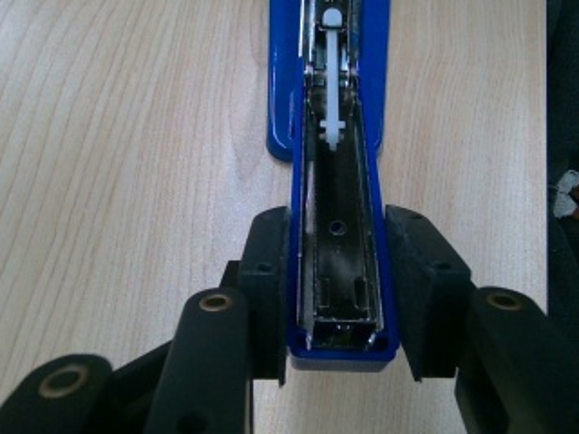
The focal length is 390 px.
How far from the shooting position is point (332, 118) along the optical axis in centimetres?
11.9

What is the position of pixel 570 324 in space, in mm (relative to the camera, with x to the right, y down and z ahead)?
(159, 61, 216)

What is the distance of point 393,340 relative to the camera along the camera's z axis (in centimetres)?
8.0

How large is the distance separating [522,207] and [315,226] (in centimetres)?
11.6

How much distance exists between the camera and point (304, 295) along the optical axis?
0.08 meters

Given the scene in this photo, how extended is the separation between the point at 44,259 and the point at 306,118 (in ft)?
0.41

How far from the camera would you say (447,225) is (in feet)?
0.54

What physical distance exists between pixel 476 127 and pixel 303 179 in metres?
0.11

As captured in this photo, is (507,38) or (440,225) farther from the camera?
(507,38)

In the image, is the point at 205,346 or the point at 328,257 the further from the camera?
the point at 328,257

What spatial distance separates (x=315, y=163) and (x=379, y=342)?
5.3 cm

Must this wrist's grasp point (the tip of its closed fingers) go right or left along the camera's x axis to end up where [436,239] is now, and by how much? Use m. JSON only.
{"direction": "right", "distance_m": 0.019}

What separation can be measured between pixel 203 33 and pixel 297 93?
0.08 meters

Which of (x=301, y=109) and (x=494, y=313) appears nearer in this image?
(x=494, y=313)

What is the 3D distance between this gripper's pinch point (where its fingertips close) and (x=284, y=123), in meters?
0.07

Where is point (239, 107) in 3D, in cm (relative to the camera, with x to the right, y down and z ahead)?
(-2.2, -5.0, 17.9)

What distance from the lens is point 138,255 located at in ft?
0.54

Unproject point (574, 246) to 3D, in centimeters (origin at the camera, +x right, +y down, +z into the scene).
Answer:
(16.8, 1.8, 22.7)

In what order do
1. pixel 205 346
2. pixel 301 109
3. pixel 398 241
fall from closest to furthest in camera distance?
pixel 205 346 < pixel 398 241 < pixel 301 109

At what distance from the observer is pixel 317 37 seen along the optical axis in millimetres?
148

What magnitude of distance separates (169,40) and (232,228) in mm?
99

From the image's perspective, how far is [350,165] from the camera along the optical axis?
11.0 cm

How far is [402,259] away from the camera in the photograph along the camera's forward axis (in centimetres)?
8.4

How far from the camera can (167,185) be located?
0.17 metres

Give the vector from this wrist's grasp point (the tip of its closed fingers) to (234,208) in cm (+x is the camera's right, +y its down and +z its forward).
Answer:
(-3.5, -1.1, 5.4)

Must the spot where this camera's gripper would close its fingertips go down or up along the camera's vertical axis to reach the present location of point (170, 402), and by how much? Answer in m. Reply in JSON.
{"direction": "down", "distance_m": 0.016}

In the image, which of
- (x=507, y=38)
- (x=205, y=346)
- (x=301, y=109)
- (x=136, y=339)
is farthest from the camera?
(x=507, y=38)
